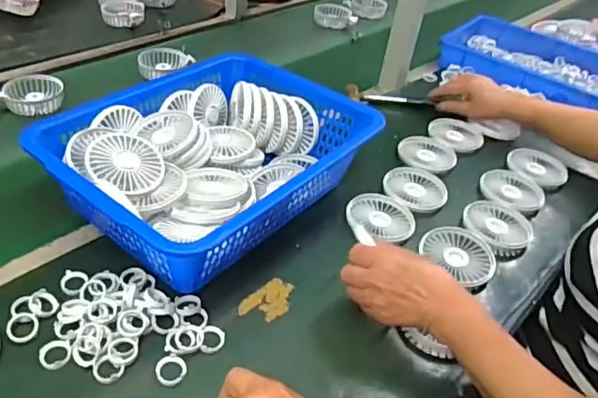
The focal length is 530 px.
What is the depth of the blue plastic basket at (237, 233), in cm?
67.3
